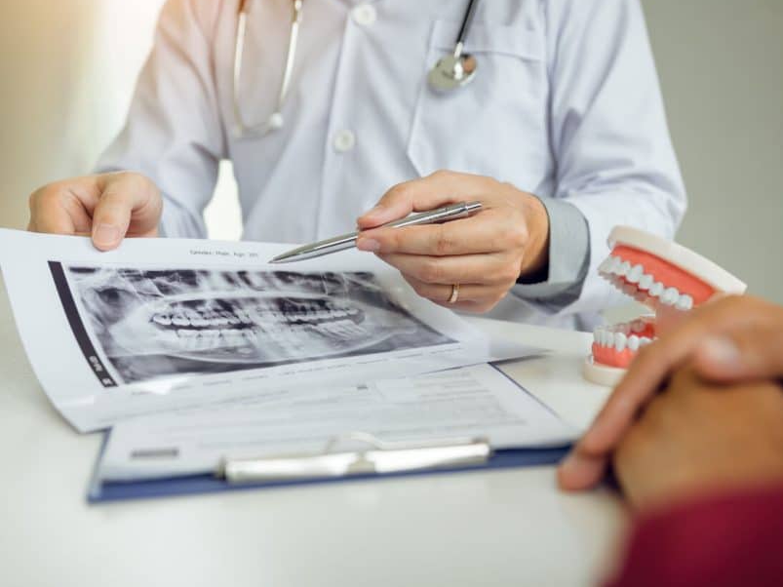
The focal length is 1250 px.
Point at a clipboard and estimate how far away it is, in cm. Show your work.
Pixel: (352, 463)
Edges: (91, 487), (567, 448)
Apparent size = √((567 − 91)² + (487 − 448)²) = 478 px
Physical size ≈ 21.0 cm
Distance = focal length × physical size / apparent size = 1250 × 21.0 / 478 = 54.9 cm
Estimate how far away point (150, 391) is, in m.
0.65
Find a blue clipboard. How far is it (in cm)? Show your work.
Pixel: (223, 486)
Edges: (87, 497), (570, 447)
Apparent size = √((570 − 87)² + (497 − 447)²) = 486 px
Physical size ≈ 21.0 cm
Distance = focal length × physical size / apparent size = 1250 × 21.0 / 486 = 54.0 cm
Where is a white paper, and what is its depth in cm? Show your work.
Pixel: (336, 419)
Edges: (106, 447), (551, 411)
Apparent size = √((551 − 106)² + (447 − 411)²) = 446 px
Physical size ≈ 21.5 cm
Distance = focal length × physical size / apparent size = 1250 × 21.5 / 446 = 60.3 cm
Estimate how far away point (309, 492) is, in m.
0.55
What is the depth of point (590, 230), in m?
0.94
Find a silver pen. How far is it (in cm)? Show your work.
Pixel: (403, 222)
Edges: (268, 261), (481, 203)
Apparent size = √((481 − 268)² + (261 − 203)²) = 221 px
Physical size ≈ 13.4 cm
Distance = focal length × physical size / apparent size = 1250 × 13.4 / 221 = 75.8 cm
